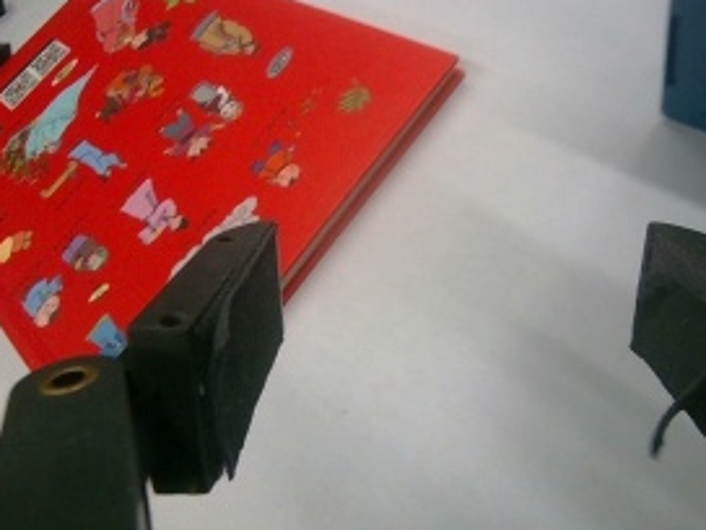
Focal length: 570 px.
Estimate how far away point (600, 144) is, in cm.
17.3
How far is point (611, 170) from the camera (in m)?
0.168
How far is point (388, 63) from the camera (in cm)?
20.7
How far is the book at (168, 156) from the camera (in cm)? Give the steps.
True span ≈ 17.6 cm
Opposite edges: (1, 324), (317, 8)
Span in the image = √((317 − 1)² + (324 − 8)²) = 447 px
Distance from the camera = focal length × true span / span in the image = 570 × 17.6 / 447 = 22.4 cm
